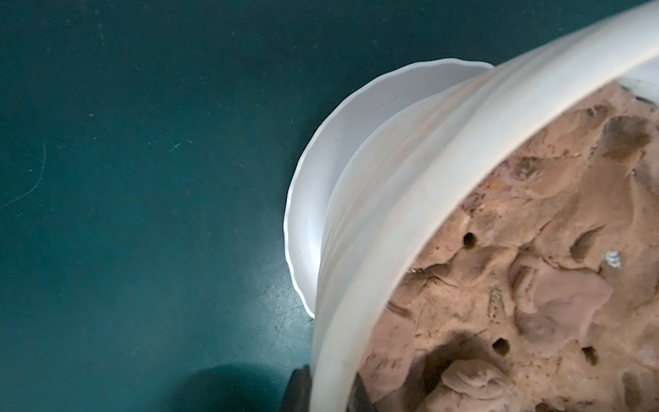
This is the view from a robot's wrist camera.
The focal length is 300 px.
range the surface at (x=199, y=50) to the surface at (x=516, y=324) (centimeters) = 23
the surface at (x=516, y=324) depth (centimeters) = 12
distance from camera to the surface at (x=487, y=190) (centimeters) = 11
farther target (the surface at (x=240, y=332), the surface at (x=513, y=350)) = surface at (x=240, y=332)
camera range to the surface at (x=277, y=319) (centimeters) = 25
